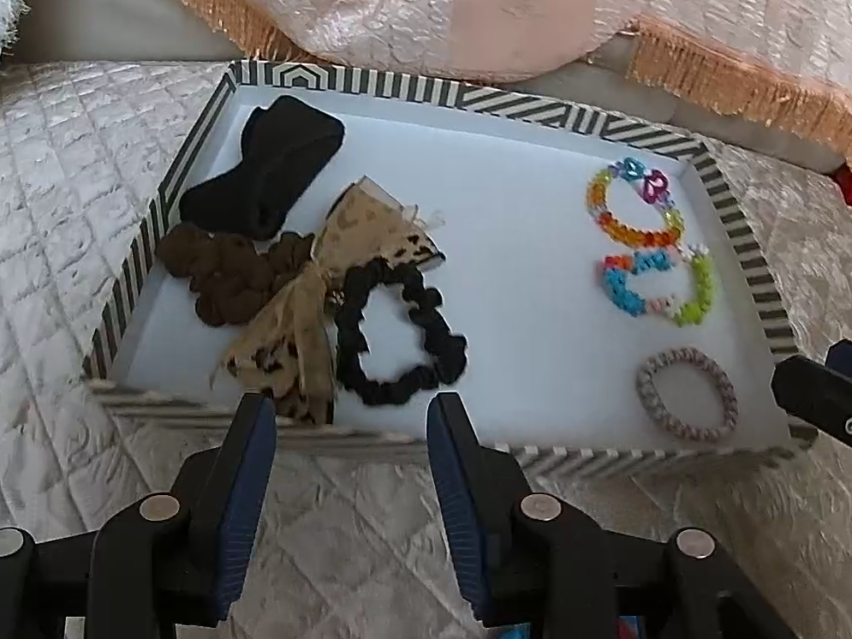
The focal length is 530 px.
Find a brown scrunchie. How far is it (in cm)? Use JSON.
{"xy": [223, 281], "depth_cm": 22.5}
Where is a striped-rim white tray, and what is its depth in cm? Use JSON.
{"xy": [739, 230], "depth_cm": 26.3}
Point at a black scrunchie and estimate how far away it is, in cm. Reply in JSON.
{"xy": [396, 336], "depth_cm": 23.6}
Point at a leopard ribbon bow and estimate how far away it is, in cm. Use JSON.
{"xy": [317, 297], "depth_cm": 20.5}
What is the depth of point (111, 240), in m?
0.266
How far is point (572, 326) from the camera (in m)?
0.245
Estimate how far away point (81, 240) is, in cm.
26.6
